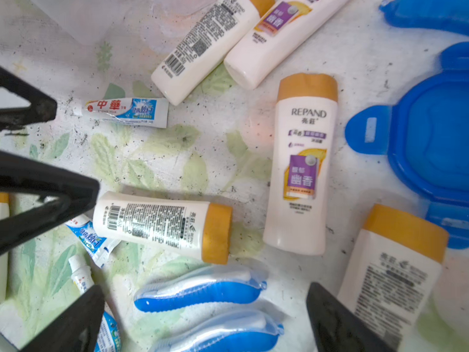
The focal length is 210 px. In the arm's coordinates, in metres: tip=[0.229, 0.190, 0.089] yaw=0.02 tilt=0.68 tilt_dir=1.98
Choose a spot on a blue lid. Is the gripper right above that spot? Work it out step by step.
Blue lid: at (443, 135)
Where the gripper would land: (234, 254)
Offset right in the picture ≈ 0.139 m
Offset up in the picture ≈ 0.081 m
Picture right, in the arm's axes = (cos(yaw), sin(yaw)) = (cos(0.02), sin(0.02)) = (1.000, 0.020)
Picture up, in the arm's axes = (-sin(yaw), cos(yaw)) = (-0.020, 1.000)
Move = offset right · picture right + offset up · picture up = 0.139 · (1.000, 0.020) + 0.081 · (-0.020, 1.000) = (0.137, 0.084) m
Goal = tip + move = (0.229, 0.190) + (0.137, 0.084) = (0.366, 0.274) m
Distance to move = √(0.137² + 0.084²) = 0.161 m
Lined up (within 0.02 m)? 0.161 ≥ 0.02, so no
